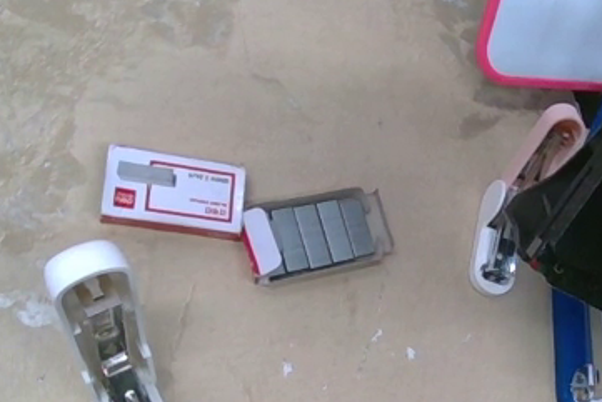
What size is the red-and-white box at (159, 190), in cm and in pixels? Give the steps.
Actual size ≈ 6.7 cm
Edges: (105, 183), (242, 201)
Apparent size = √((242 − 105)² + (201 − 183)²) = 138 px
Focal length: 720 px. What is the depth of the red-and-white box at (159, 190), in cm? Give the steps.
Depth = focal length × actual size / apparent size = 720 × 6.7 / 138 = 35.0 cm
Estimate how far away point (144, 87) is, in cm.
37.7
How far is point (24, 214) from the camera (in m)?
0.345
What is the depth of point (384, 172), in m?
0.417
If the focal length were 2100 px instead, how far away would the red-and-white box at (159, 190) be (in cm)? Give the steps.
Depth = focal length × actual size / apparent size = 2100 × 6.7 / 138 = 102.0 cm
